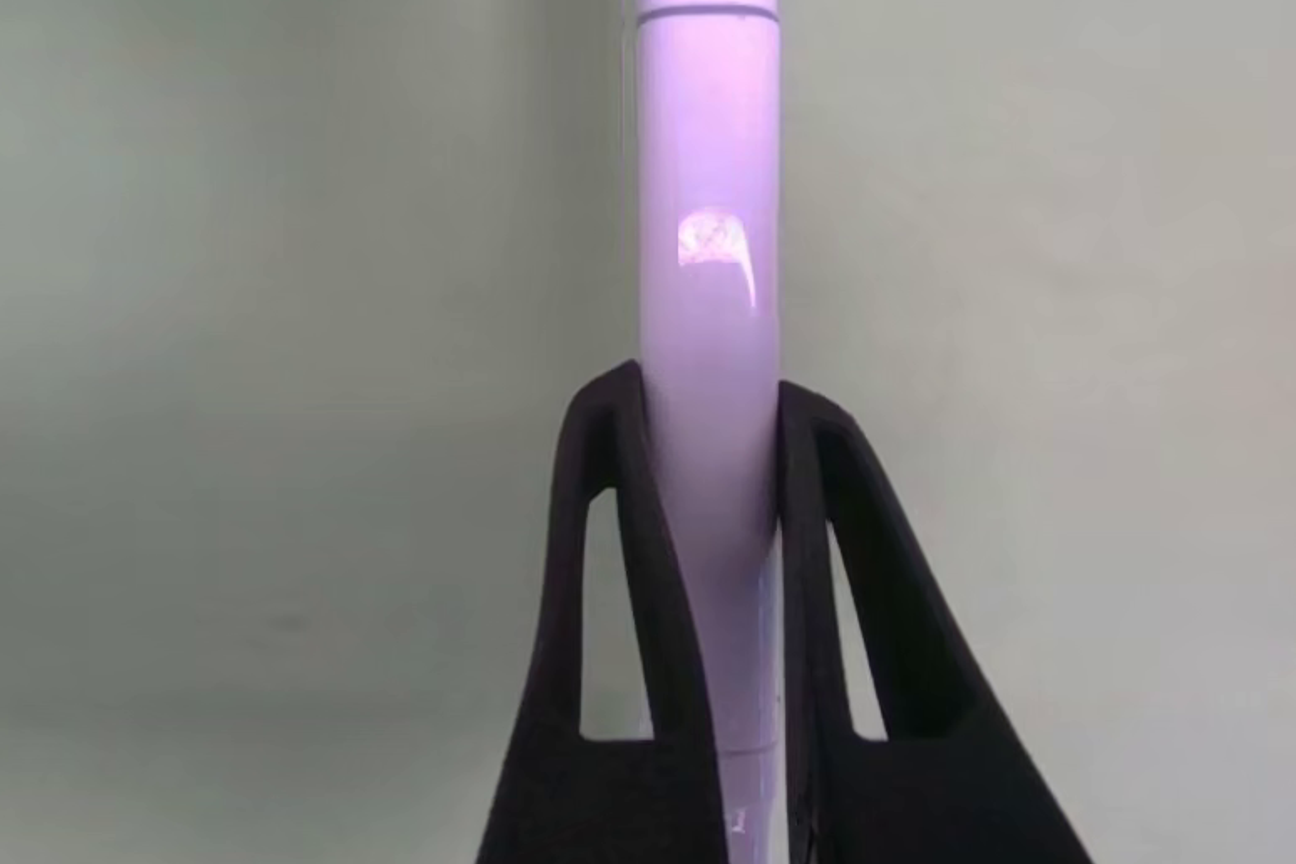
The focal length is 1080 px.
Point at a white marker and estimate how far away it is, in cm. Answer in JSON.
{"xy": [705, 168], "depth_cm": 13.5}
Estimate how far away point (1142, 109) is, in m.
0.168
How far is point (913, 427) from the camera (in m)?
0.171
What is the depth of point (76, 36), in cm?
17.6
